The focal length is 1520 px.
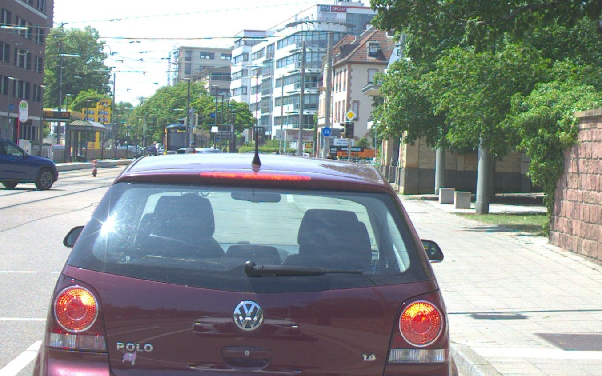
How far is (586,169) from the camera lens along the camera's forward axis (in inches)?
866

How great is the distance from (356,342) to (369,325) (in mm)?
97

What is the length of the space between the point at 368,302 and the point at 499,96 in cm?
3447

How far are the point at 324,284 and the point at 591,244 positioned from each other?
16615 mm

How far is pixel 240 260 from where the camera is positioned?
576 centimetres

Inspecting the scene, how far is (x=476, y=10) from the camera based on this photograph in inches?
1184

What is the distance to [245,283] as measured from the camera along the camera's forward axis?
5.43 metres

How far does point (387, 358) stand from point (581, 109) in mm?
17187

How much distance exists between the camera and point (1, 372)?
32.3 feet

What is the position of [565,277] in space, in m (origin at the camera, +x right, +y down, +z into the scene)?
(3.23, 1.09, 18.65)

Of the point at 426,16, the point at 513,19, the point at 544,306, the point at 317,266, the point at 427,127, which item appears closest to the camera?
the point at 317,266

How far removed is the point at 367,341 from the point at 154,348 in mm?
758

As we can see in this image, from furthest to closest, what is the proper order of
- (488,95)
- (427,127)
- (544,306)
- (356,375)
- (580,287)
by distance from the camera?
(427,127)
(488,95)
(580,287)
(544,306)
(356,375)

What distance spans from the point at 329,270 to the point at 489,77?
1366 inches

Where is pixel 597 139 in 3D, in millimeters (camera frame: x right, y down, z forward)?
(4142, -674, 21292)

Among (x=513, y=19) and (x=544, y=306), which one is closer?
(x=544, y=306)

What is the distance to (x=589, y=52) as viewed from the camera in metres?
40.8

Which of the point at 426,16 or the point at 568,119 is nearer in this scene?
the point at 568,119

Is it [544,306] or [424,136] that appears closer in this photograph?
[544,306]

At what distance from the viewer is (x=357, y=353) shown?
544 centimetres

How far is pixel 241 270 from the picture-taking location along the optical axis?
579 centimetres

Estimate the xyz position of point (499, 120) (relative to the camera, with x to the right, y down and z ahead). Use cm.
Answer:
(519, -175, 3984)

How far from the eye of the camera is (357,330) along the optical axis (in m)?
5.42
